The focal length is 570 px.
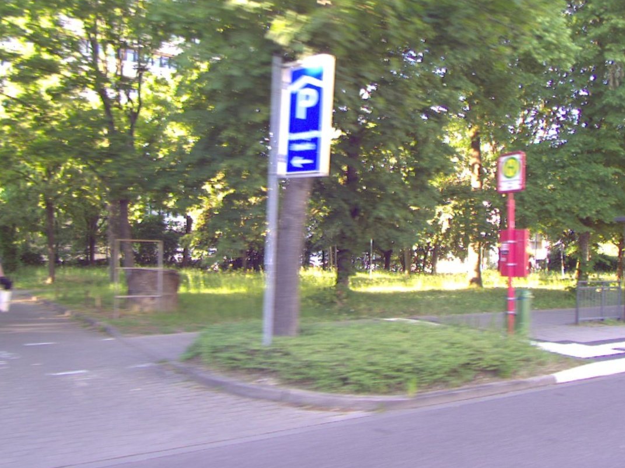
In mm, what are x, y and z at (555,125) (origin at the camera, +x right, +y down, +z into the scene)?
(8172, -3511, 20146)

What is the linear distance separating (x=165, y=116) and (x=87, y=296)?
688cm

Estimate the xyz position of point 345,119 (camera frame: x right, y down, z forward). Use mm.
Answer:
(425, -1477, 7836)

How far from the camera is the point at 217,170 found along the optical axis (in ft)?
44.7

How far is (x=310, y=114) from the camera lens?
6563mm

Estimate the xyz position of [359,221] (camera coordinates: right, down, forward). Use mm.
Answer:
(1246, -330, 15784)

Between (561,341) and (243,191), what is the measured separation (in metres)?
7.21

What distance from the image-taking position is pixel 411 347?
7.05 meters

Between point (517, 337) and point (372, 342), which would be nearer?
point (372, 342)

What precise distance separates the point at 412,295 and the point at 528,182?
5.07m

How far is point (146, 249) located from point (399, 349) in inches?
1594

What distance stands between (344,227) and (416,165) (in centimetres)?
221

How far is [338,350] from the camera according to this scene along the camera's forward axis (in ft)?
21.7

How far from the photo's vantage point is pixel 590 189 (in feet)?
61.2

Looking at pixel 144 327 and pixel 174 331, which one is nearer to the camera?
pixel 174 331

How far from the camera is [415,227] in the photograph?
1500 cm

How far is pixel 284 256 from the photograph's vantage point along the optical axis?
23.8 feet

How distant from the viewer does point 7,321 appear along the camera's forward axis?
35.5ft

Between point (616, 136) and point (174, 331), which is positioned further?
point (616, 136)

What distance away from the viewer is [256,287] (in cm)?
2018

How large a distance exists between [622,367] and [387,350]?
4009 millimetres

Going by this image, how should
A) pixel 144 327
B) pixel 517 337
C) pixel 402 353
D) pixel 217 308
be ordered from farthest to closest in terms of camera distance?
pixel 217 308, pixel 144 327, pixel 517 337, pixel 402 353

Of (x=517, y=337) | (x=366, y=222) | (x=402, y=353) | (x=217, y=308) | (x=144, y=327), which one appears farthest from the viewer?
(x=366, y=222)
